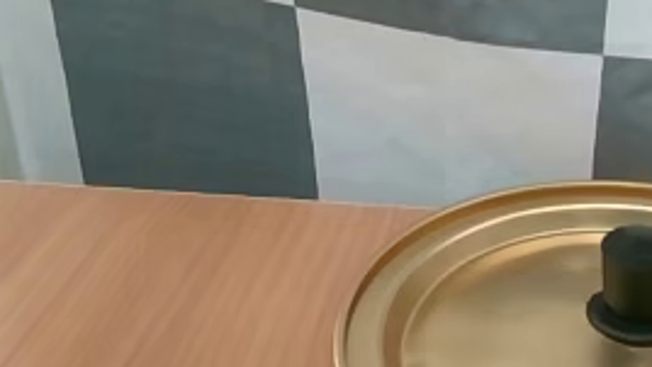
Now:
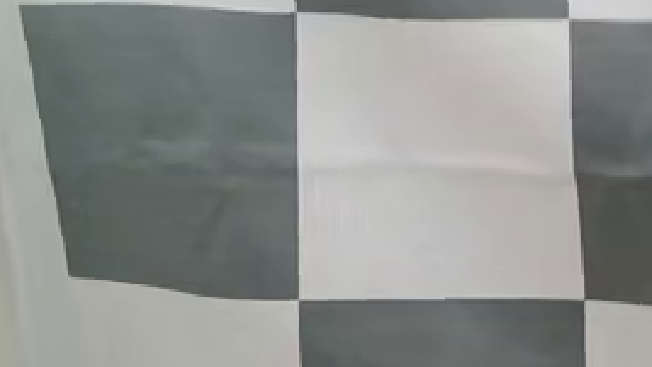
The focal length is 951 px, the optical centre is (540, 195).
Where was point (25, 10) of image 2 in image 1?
out of view
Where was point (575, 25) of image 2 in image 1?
out of view
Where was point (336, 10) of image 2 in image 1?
out of view
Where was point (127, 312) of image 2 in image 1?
out of view
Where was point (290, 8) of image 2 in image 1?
out of view
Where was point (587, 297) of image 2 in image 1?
out of view
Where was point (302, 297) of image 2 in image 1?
out of view
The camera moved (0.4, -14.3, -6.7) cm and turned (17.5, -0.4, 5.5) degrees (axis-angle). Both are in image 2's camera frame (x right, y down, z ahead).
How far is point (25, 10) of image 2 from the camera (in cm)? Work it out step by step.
Match in image 1: out of view, so can't triangulate
Depth by eye ≈ 50.6 cm
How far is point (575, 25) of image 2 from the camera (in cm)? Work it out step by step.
Match in image 1: out of view, so can't triangulate
Depth by eye ≈ 48.8 cm
